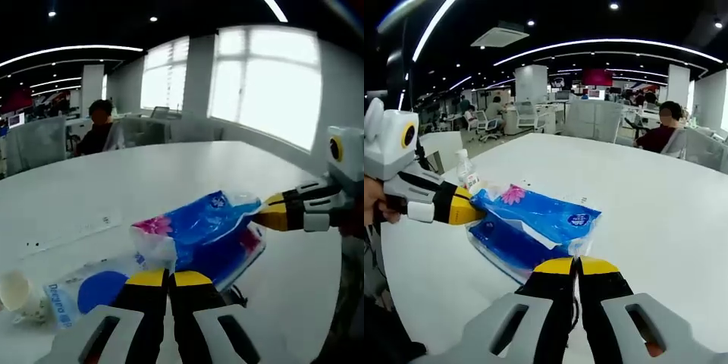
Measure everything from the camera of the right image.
Distance of the white table at (681,219) from the lens? Tell me briefly.

Relative to the camera, the white table at (681,219) sits at a depth of 11.6 in.

What's the range from the camera to pixel (449,246)? Tell me briefly.

Looking through the camera, pixel (449,246) is about 13.4 in away.

Relative to pixel (516,166), how far back does pixel (448,163) sit? Tell me briefly.

The additional distance from the camera to pixel (448,163), beyond pixel (516,166), is 53.9 in.

please estimate depth for pixel (620,293)
Tell me briefly.

In camera coordinates, pixel (620,293) has a depth of 2.3 in.

Is the separation between pixel (573,126) and the camera under 20 in? Write 1 for yes and 0 for no.

0

The white table at (681,219) to pixel (573,126), how far? Tell me briefly.

From the white table at (681,219) to pixel (573,126) it is 42.8 in.

